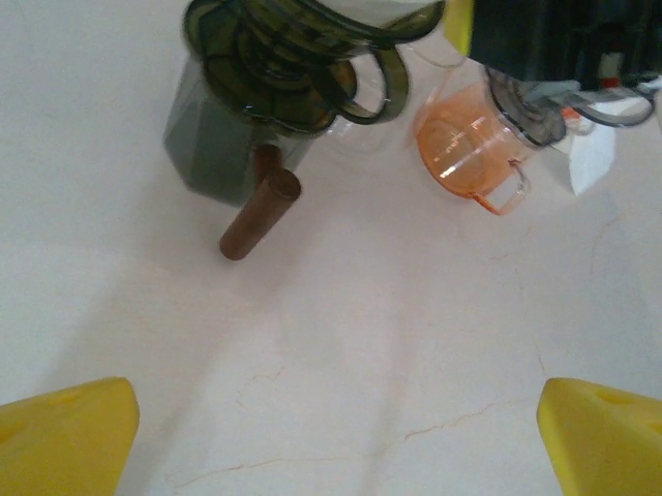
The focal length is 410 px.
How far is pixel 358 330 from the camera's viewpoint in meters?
0.300

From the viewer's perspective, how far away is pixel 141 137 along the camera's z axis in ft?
0.886

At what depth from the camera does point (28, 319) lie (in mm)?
211

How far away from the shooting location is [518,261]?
16.10 inches

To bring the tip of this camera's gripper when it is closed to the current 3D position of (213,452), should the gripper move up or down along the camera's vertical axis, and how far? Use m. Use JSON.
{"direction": "down", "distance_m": 0.083}

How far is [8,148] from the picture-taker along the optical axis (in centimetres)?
23.2

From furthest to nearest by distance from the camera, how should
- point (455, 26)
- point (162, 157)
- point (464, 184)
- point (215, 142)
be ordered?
point (464, 184)
point (162, 157)
point (215, 142)
point (455, 26)

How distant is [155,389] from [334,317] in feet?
0.409

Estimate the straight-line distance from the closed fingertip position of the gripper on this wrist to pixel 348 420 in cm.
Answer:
19.9

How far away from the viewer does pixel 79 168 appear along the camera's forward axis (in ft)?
0.808

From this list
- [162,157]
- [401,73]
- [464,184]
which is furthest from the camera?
[464,184]

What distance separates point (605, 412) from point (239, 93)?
0.182 meters

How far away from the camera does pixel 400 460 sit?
28.3 cm

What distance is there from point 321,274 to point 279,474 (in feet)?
0.436

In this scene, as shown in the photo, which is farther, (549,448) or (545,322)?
(545,322)

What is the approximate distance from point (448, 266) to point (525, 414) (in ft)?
0.474

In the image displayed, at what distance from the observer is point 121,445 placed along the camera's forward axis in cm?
8.9

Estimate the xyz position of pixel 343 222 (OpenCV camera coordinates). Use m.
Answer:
(0.010, -0.020, 0.325)

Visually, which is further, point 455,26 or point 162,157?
point 162,157

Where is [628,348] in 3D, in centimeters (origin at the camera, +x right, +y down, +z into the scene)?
(33.2, 11.3, 45.0)

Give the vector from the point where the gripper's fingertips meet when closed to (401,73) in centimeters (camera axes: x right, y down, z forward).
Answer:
(2.7, -10.5, 7.0)

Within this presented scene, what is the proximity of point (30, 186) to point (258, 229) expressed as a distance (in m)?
0.135

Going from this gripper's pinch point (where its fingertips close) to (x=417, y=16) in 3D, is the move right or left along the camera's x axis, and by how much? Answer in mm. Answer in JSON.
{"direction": "right", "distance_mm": 31}

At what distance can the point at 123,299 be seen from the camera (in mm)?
235

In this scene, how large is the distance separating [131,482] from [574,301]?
0.431 meters

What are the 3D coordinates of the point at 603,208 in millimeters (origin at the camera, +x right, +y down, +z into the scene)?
(351, -51, 520)

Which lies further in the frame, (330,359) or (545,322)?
(545,322)
